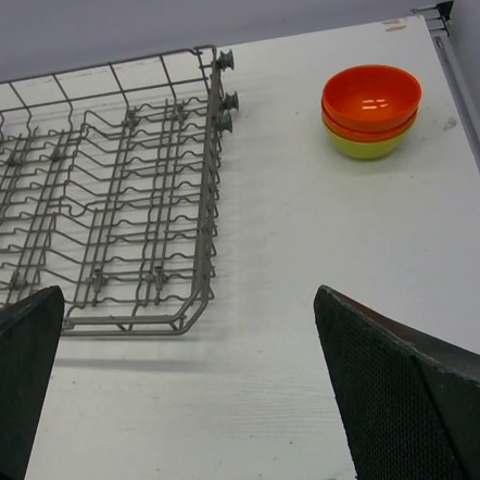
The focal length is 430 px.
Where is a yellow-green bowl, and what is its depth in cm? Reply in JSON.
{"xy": [357, 150], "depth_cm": 53.5}
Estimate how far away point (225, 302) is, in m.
0.500
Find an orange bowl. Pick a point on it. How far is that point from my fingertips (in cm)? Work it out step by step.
Where the fingertips would meet: pixel (185, 281), depth ≈ 14.9 cm
Orange bowl: pixel (369, 98), depth ≈ 54.9 cm
Ahead = object depth - fingertip depth = 54.9 - 14.9 = 40.0 cm
Right of the fingertips ≈ 23.5 cm
Down from the fingertips ≈ -18.9 cm
Straight-line distance = sqrt(ahead^2 + right^2 + down^2) = sqrt(40.0^2 + 23.5^2 + (-18.9)^2) = 50.1 cm
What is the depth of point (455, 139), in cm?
54.3
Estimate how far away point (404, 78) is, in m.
0.518
